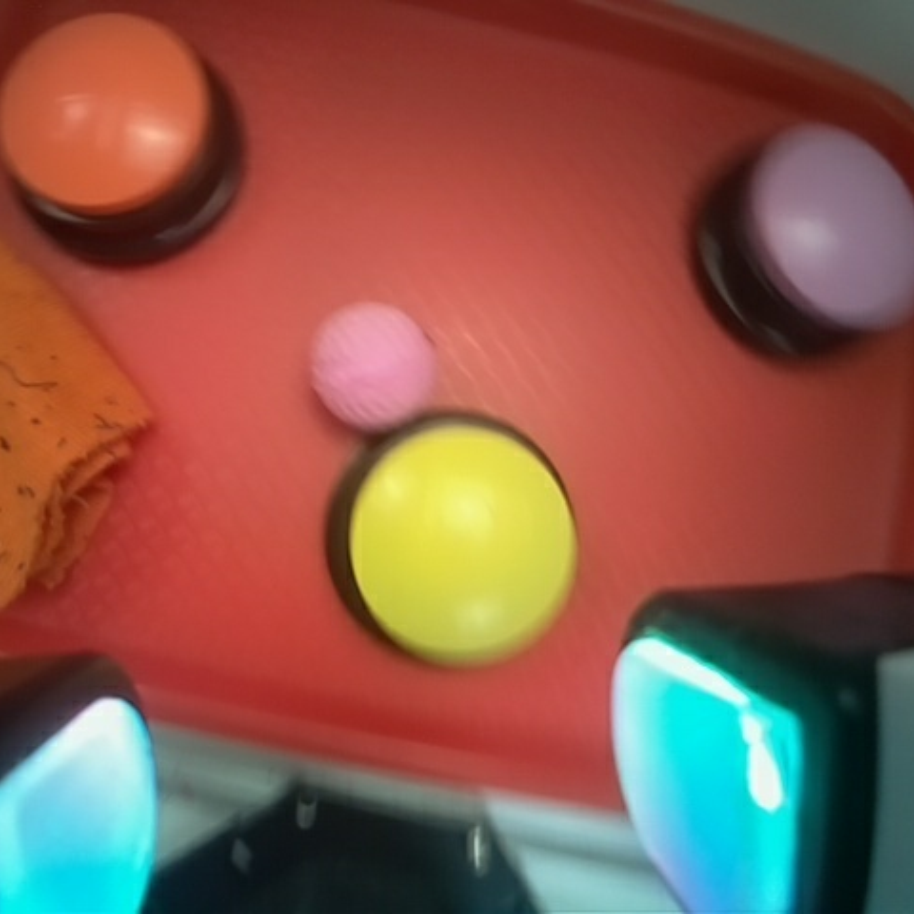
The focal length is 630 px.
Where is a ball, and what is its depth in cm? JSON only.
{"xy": [372, 362], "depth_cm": 21.4}
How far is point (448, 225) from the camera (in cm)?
24.2
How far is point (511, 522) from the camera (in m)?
0.208
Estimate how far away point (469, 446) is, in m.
0.212
